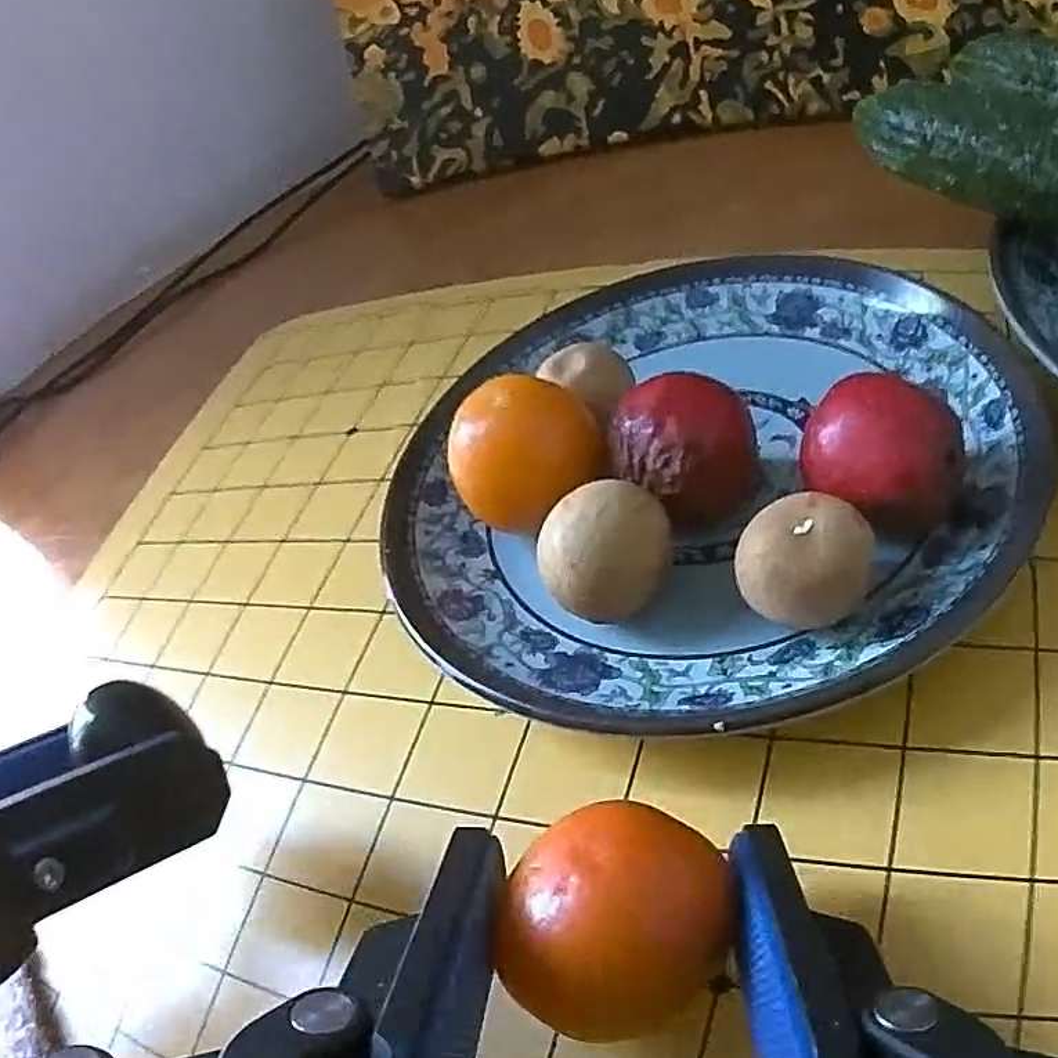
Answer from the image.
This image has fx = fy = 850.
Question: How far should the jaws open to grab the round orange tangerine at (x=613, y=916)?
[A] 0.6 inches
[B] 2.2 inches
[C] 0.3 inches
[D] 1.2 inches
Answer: D

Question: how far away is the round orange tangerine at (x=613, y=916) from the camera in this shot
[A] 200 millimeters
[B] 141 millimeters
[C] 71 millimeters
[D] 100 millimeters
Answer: D

